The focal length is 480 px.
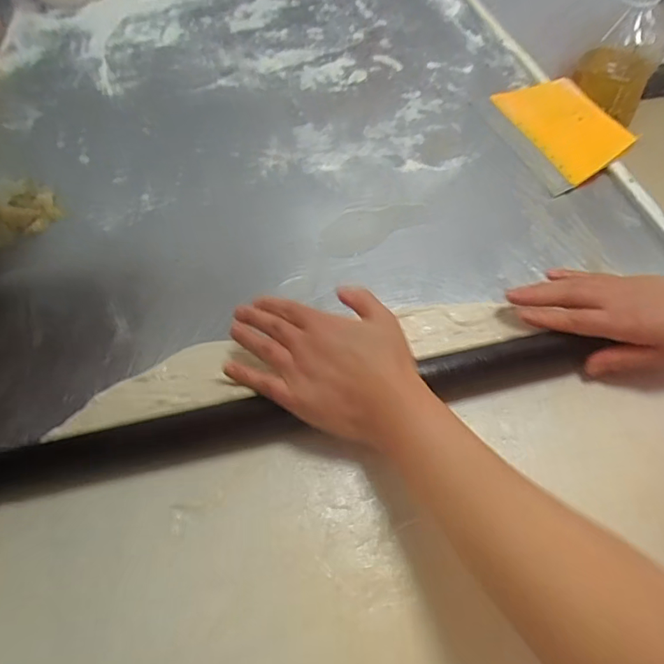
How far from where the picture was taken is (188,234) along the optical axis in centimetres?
50.2

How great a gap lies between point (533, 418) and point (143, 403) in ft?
1.05

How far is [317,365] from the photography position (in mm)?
355

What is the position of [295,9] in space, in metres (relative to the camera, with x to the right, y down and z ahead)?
(-0.061, -0.534, 0.797)

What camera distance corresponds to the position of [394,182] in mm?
552

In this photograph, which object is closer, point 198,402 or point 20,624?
point 20,624

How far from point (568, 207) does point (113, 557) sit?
0.54m

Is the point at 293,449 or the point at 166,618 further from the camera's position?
the point at 293,449

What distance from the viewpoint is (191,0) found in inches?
31.98

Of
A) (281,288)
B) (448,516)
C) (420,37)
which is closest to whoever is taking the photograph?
(448,516)

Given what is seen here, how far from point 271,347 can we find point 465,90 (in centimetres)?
49.2

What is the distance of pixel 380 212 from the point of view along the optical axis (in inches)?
20.61

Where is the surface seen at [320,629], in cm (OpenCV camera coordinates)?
(-0.7, 19.6, 31.6)

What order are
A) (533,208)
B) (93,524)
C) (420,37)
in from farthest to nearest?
(420,37) > (533,208) > (93,524)

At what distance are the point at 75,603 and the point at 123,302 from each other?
262mm

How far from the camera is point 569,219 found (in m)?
0.52

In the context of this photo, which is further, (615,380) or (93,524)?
(615,380)

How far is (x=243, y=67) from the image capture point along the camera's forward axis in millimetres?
688

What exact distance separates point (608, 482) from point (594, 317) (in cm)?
12.8

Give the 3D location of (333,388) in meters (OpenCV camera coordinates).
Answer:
(0.001, 0.041, 0.347)

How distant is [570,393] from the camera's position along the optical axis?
40.2 centimetres

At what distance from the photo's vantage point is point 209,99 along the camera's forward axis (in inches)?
25.40

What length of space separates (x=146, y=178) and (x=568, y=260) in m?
0.47
